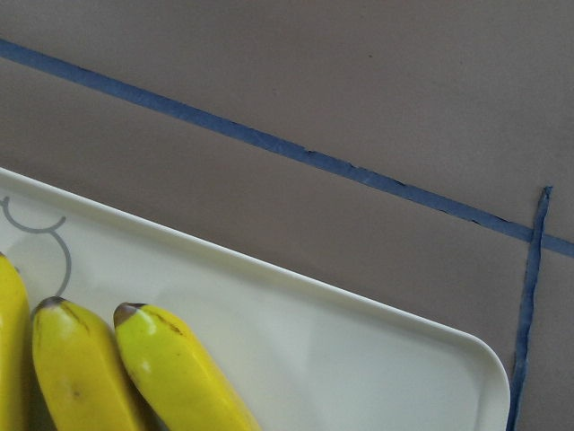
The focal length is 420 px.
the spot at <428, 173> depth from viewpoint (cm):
26.8
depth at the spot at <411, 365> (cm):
24.0
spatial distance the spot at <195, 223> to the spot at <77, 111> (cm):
8.9
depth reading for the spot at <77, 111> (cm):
22.9
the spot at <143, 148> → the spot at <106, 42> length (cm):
6.7
